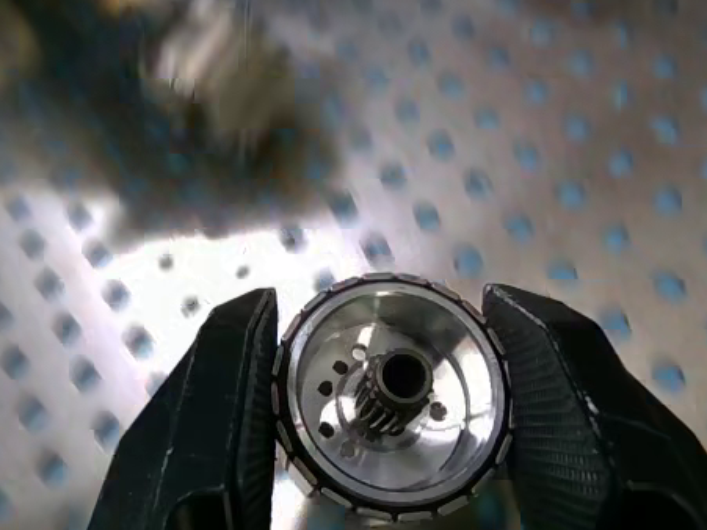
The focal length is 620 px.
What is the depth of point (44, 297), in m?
0.14
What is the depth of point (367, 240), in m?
0.14
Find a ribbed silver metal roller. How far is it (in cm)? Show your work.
Position in the image: (391, 399)
Opposite edges: (391, 275), (391, 519)
Apparent span = 519 - 275 = 244 px
Actual span ≈ 3.6 cm
Depth = focal length * actual span / apparent span = 620 * 3.6 / 244 = 9.1 cm
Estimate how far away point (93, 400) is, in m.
0.13
